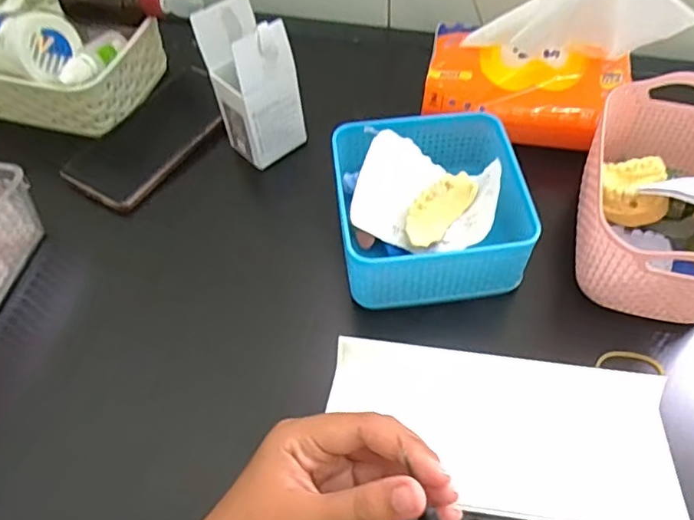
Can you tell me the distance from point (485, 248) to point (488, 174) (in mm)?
66

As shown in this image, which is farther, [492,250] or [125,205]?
[125,205]

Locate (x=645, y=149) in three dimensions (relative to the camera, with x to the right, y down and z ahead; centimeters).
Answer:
(24.8, -9.2, 44.8)

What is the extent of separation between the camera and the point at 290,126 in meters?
0.482

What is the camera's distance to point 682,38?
0.560 m

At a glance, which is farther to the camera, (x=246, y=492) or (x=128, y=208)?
(x=128, y=208)

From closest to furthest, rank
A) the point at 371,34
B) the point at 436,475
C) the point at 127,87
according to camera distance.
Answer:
the point at 436,475, the point at 127,87, the point at 371,34

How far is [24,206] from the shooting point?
1.407 feet

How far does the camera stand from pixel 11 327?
1.394 feet

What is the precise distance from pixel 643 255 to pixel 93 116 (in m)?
0.445

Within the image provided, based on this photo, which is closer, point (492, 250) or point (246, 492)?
point (246, 492)

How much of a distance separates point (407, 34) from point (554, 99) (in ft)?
0.749

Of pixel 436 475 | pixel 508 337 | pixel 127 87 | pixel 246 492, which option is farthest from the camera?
pixel 127 87

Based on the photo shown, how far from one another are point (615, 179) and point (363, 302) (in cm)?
21.2

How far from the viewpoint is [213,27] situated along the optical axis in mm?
432

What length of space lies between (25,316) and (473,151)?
14.38 inches

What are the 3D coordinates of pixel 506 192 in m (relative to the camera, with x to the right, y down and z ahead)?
(0.112, -0.047, 0.383)

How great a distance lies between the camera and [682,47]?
566 millimetres

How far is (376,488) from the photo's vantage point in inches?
8.68

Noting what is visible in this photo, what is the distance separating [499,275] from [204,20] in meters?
0.283

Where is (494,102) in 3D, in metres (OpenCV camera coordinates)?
(0.123, -0.130, 0.459)

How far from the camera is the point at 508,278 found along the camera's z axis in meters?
0.389

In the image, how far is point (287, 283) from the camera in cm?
56.9
